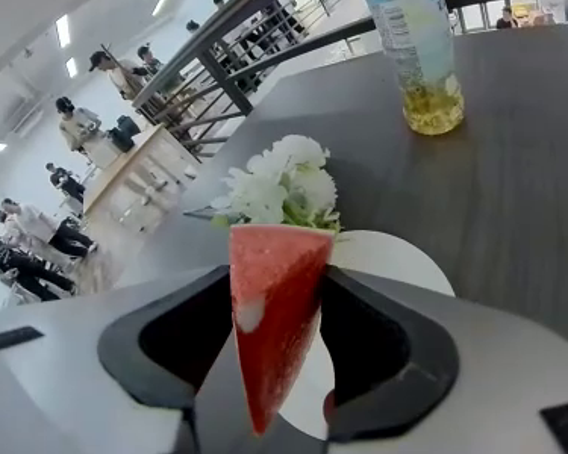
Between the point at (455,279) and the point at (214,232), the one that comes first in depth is the point at (455,279).
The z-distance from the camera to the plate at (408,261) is 15.7 centimetres.
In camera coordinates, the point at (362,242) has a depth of 18.3 centimetres.
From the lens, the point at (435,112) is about 17.4 centimetres away.
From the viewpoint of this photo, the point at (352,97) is 30.8 centimetres away.
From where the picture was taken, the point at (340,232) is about 21.4 centimetres away.
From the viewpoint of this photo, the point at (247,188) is 19.2 centimetres away.
